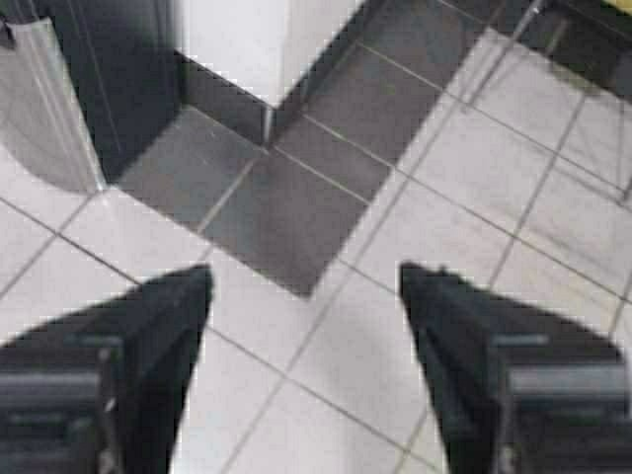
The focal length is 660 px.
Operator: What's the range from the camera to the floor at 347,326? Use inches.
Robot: 54.9
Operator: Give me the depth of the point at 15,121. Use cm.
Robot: 121.4
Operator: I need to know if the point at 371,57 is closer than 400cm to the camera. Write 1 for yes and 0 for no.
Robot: 1
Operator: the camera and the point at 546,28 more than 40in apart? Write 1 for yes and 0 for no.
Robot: 1
